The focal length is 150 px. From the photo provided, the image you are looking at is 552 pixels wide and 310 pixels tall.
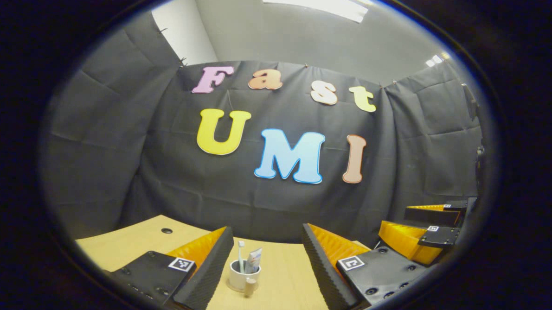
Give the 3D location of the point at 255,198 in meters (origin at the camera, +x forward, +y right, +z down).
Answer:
(0.789, -0.114, 0.275)

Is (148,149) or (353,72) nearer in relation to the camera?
(148,149)

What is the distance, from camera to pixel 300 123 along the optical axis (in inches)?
36.36

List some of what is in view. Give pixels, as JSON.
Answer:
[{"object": "white toothbrush", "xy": [241, 265]}, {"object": "wooden table", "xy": [286, 287]}]

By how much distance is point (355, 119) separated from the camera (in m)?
0.946

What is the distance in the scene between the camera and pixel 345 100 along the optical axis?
995 millimetres

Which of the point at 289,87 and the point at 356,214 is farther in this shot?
the point at 289,87

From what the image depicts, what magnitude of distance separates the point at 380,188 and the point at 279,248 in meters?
0.768

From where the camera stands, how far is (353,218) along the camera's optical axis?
0.767m

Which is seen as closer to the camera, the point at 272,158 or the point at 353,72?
the point at 272,158

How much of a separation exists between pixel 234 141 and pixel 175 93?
776 mm

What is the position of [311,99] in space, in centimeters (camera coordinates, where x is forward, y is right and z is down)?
(98.4, 26.1, -45.7)

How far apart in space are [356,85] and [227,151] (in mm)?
1215

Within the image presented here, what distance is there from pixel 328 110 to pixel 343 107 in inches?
5.29

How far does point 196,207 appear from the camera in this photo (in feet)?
2.426

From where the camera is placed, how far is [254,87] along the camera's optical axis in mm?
975

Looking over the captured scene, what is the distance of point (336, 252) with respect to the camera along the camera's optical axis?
80 millimetres

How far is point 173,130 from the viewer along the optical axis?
2.783ft
